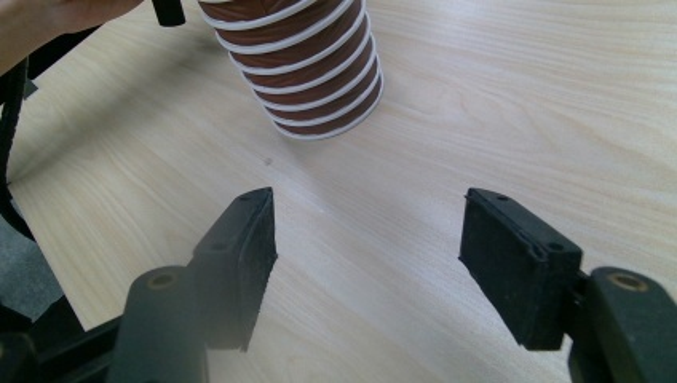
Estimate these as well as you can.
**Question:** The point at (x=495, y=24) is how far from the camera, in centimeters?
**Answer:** From the viewpoint of this photo, the point at (x=495, y=24) is 24.3 centimeters away.

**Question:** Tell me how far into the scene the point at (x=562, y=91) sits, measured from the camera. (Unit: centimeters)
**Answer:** The range from the camera to the point at (x=562, y=91) is 19.9 centimeters.

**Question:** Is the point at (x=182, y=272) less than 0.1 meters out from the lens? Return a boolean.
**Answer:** True

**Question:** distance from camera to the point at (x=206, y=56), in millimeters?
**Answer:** The distance between the lens and the point at (x=206, y=56) is 336 millimeters.

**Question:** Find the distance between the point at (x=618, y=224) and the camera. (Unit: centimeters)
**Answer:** The point at (x=618, y=224) is at a depth of 15.5 centimeters.

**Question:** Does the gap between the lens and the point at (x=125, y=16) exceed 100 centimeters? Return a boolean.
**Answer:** False

